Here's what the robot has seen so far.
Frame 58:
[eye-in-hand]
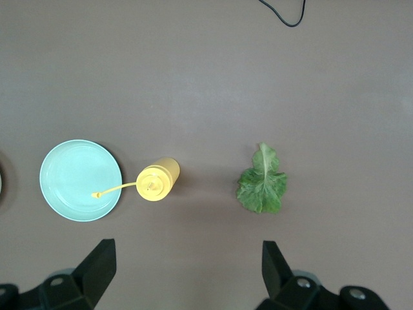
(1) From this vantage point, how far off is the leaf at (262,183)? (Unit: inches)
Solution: 23.3 inches
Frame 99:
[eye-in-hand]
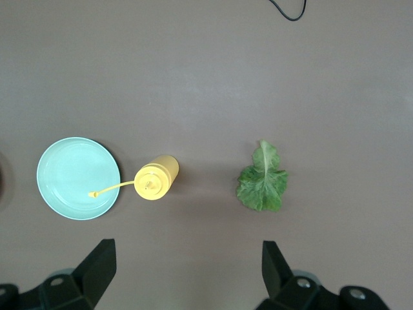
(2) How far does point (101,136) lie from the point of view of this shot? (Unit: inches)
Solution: 23.4 inches
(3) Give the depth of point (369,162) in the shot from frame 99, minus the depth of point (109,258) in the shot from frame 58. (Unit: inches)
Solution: 17.6 inches
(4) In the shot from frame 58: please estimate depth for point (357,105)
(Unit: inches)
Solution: 23.0 inches
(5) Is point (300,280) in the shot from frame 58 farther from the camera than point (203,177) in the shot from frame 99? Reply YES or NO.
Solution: NO
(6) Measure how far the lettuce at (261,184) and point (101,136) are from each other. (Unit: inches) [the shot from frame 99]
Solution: 15.7 inches
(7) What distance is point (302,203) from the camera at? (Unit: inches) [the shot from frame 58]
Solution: 24.1 inches
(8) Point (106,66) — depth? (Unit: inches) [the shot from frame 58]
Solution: 23.1 inches
